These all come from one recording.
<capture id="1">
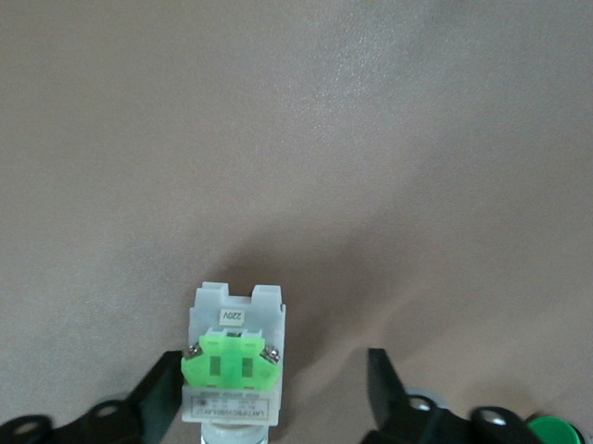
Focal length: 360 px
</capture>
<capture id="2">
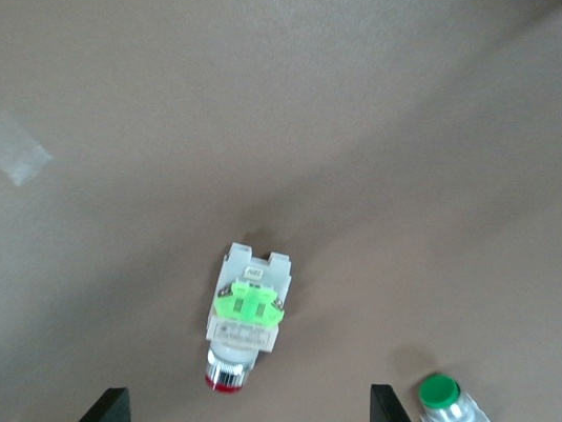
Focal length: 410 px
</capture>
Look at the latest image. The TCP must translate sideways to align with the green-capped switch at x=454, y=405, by 11.7 centimeters right.
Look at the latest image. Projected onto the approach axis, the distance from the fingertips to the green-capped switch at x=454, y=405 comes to 7.9 centimeters.
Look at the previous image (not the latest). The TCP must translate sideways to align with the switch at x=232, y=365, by 1.4 centimeters left.
